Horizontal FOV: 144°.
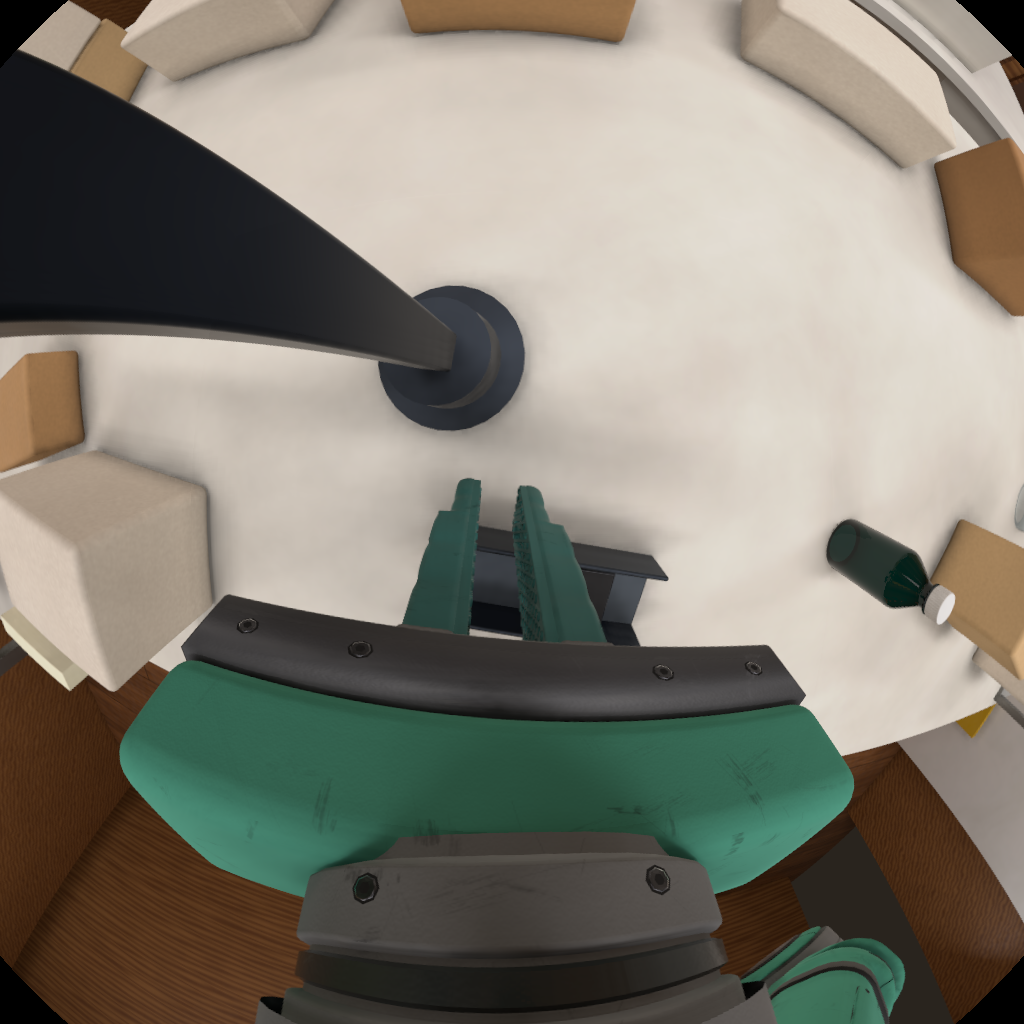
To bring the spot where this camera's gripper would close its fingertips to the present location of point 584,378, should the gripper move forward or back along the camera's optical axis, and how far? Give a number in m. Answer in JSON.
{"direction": "forward", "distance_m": 0.082}

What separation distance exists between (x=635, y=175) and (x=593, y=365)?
17.1 centimetres

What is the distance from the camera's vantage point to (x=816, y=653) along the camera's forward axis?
14.43 inches

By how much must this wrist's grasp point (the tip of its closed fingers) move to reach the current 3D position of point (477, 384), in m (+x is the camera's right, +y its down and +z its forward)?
(-0.013, -0.072, 0.028)

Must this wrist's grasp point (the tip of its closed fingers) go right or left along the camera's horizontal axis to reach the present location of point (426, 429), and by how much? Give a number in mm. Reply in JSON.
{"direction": "left", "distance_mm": 58}

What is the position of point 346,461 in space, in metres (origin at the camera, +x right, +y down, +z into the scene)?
(-0.134, -0.041, 0.312)

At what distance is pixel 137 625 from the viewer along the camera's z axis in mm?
233

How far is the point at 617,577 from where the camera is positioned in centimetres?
33.1

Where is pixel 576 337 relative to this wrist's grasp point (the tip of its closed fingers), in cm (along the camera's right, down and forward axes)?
(5.5, -12.5, 7.3)

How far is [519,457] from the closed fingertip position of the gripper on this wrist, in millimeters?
109

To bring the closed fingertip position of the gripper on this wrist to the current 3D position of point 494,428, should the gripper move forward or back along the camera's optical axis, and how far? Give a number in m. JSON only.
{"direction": "forward", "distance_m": 0.095}

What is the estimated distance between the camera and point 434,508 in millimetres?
322

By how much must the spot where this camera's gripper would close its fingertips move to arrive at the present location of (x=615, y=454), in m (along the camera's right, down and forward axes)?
(0.088, -0.040, 0.099)

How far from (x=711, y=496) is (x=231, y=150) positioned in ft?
1.866

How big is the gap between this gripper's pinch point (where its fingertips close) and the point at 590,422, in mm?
130

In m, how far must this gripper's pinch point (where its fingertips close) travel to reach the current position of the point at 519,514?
0.024

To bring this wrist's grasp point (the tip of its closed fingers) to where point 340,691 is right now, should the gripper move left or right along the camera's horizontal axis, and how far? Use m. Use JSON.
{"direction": "left", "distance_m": 0.021}

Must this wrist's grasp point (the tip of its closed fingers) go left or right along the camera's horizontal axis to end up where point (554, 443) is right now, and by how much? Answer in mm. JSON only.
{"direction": "right", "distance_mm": 40}

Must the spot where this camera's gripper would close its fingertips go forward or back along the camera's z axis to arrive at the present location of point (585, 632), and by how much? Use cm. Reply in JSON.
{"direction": "back", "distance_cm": 10.8}

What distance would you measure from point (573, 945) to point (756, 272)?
1.279ft
